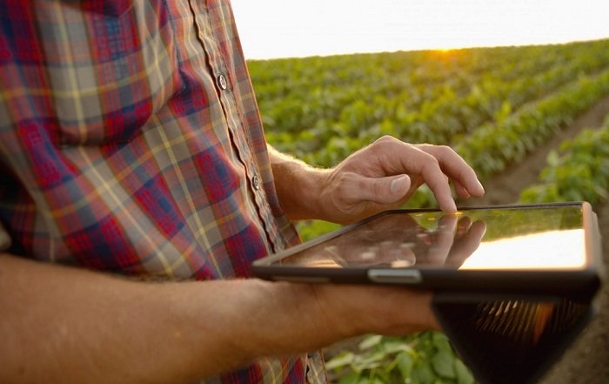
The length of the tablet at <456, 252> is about 23.0 cm.
